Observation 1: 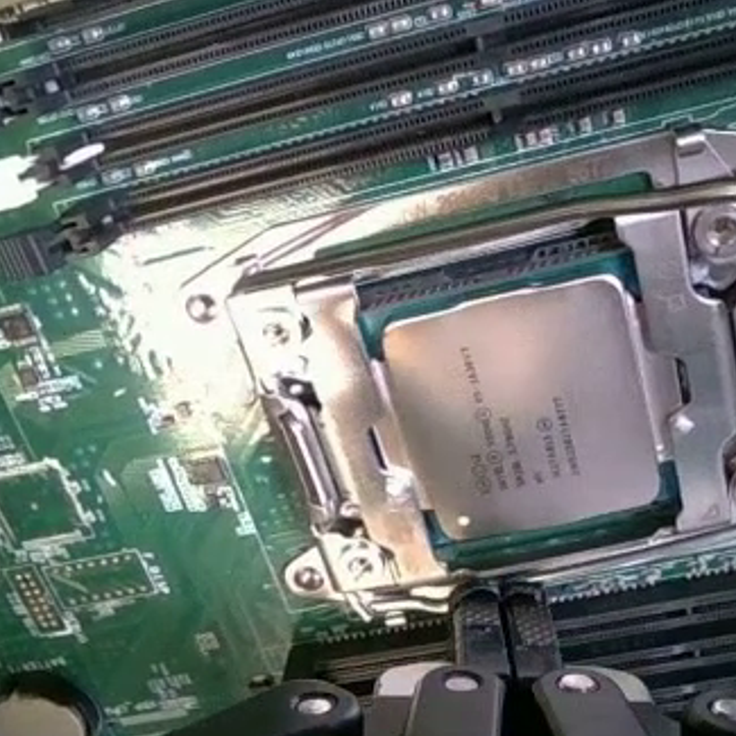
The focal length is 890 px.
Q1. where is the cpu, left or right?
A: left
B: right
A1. B: right

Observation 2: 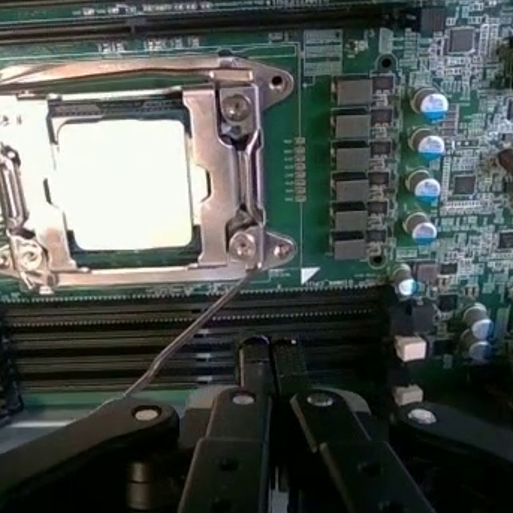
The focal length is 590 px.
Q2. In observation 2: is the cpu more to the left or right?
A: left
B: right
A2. A: left

